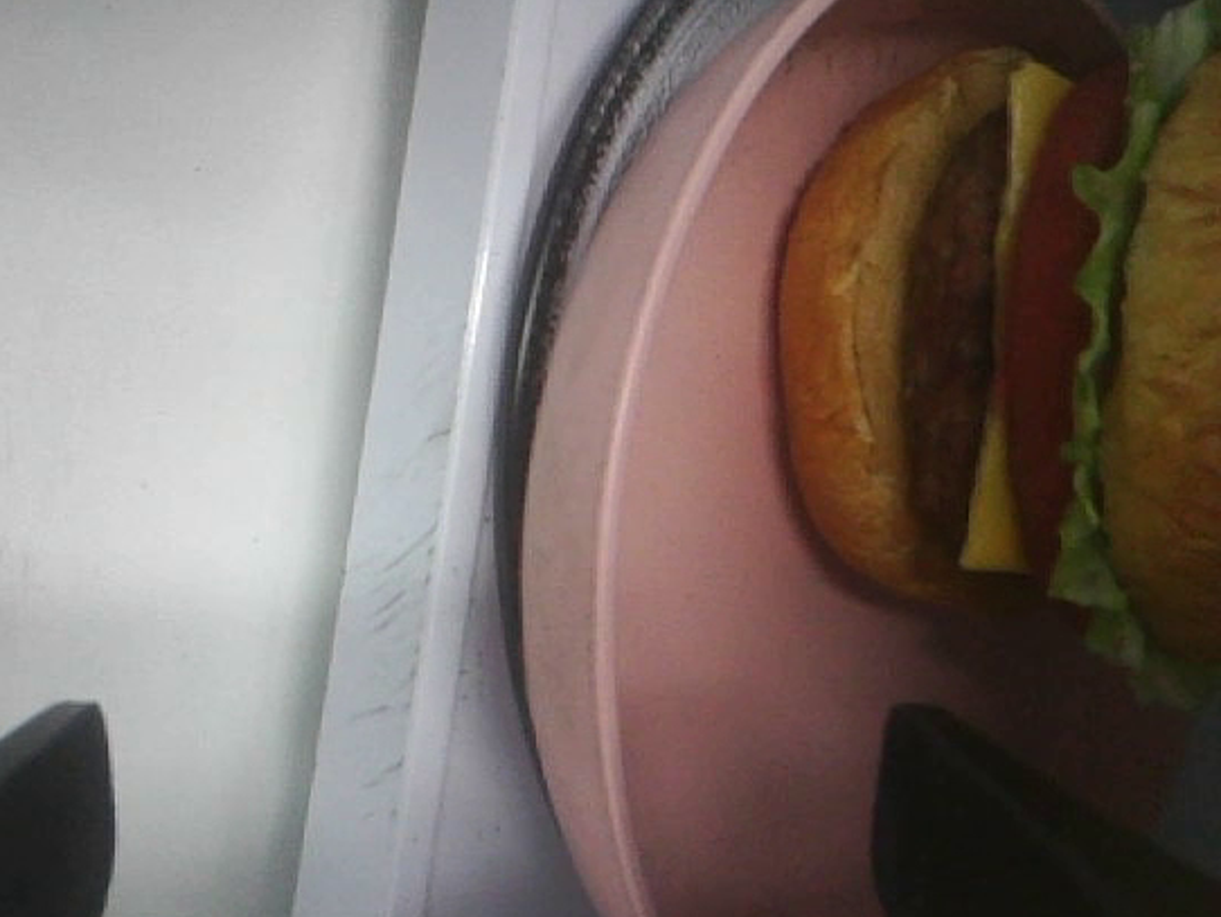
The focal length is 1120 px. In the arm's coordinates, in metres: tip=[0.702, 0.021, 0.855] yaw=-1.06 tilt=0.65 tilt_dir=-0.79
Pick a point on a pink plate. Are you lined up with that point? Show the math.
Pink plate: pixel (681, 737)
Where the gripper would land if lowered straight down: (157, 576)
Offset right in the image ~ 0.072 m
Offset up in the image ~ -0.028 m
Image right, in the arm's axes = (cos(yaw), sin(yaw)) = (cos(-1.06), sin(-1.06)) = (0.489, -0.872)
Image up, in the arm's axes = (-sin(yaw), cos(yaw)) = (0.872, 0.489)
Move = offset right * image right + offset up * image up = 0.072 * (0.489, -0.872) + (-0.028) * (0.872, 0.489) = (0.011, -0.076) m
Goal = tip + move = (0.702, 0.021) + (0.011, -0.076) = (0.713, -0.055) m
Length of the move = sqrt(0.011**2 + (-0.076)**2) = 0.077 m
Lined up (within 0.02 m)? 0.077 >= 0.02, so no
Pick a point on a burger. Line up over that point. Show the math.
Burger: pixel (951, 330)
Where the gripper would land if lowered straight down: (157, 576)
Offset right in the image ~ 0.103 m
Offset up in the image ~ 0.044 m
Image right, in the arm's axes = (cos(yaw), sin(yaw)) = (cos(-1.06), sin(-1.06)) = (0.489, -0.872)
Image up, in the arm's axes = (-sin(yaw), cos(yaw)) = (0.872, 0.489)
Move = offset right * image right + offset up * image up = 0.103 * (0.489, -0.872) + 0.044 * (0.872, 0.489) = (0.089, -0.068) m
Goal = tip + move = (0.702, 0.021) + (0.089, -0.068) = (0.791, -0.047) m
Length of the move = sqrt(0.089**2 + (-0.068)**2) = 0.112 m
Already lined up (within 0.02 m)? 0.112 >= 0.02, so no
